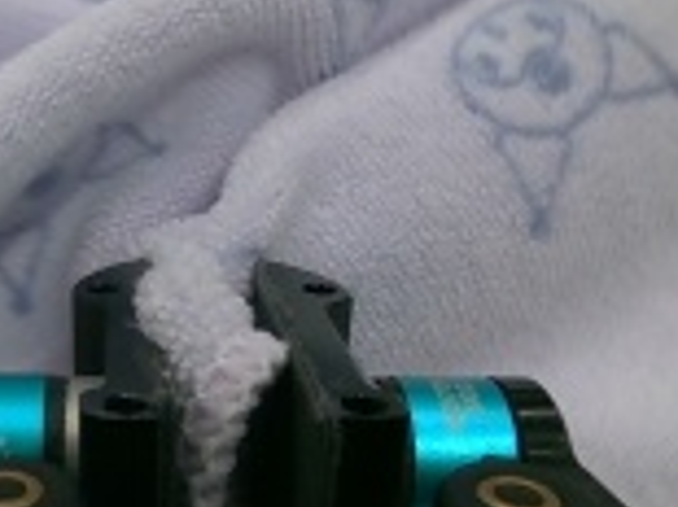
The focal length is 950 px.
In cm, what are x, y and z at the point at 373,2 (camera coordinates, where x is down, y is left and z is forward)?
(-3.6, -0.4, 14.3)

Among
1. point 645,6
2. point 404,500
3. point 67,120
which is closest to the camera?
point 404,500

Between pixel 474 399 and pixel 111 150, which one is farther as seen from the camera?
pixel 111 150

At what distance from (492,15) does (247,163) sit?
5.0cm

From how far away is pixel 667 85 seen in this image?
14.9 cm

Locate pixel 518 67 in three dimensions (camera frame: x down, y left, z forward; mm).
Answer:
(-25, -23, 141)

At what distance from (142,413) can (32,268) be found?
0.133 ft

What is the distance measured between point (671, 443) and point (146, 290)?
0.203ft

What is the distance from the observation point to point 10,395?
0.078 metres

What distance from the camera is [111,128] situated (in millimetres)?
113

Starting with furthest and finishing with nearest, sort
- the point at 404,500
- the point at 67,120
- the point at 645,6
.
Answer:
the point at 645,6, the point at 67,120, the point at 404,500

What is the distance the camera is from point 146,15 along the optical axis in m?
0.113

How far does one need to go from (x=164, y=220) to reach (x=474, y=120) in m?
0.043

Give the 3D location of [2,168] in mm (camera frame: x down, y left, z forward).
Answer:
(-9, 36, 98)

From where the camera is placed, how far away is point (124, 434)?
71 mm

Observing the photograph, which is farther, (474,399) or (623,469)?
(623,469)

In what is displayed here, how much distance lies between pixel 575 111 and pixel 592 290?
0.025m

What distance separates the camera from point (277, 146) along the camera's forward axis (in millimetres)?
122

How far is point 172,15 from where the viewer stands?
0.116 meters

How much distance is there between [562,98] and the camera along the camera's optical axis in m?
0.139

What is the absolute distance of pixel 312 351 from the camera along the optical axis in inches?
3.29

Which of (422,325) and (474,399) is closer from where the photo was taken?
(474,399)
